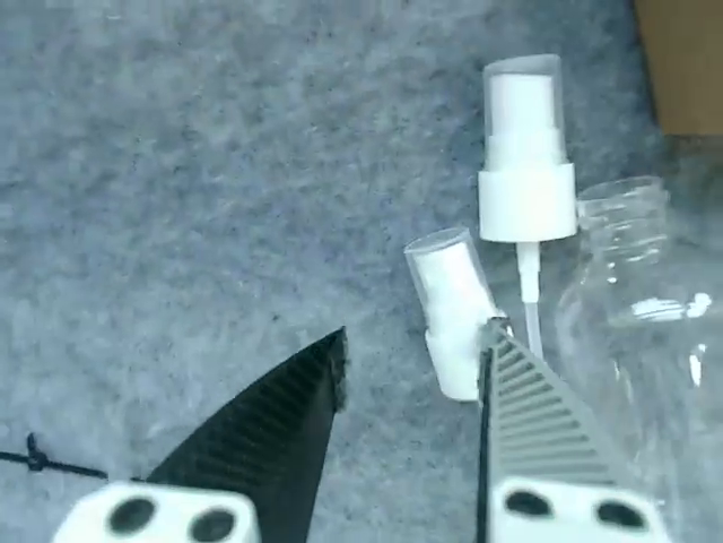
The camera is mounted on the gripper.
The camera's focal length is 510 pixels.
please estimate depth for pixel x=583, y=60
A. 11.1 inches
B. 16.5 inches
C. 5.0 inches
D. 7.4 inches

C. 5.0 inches

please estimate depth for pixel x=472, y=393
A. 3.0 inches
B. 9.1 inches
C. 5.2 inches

C. 5.2 inches

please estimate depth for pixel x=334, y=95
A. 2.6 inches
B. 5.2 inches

B. 5.2 inches

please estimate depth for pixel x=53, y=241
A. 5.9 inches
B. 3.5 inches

A. 5.9 inches

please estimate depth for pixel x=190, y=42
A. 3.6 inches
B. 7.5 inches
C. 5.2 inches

C. 5.2 inches

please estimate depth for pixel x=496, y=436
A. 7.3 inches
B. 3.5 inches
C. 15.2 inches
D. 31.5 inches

B. 3.5 inches

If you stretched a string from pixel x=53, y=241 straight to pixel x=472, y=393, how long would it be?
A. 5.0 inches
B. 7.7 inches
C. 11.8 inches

A. 5.0 inches

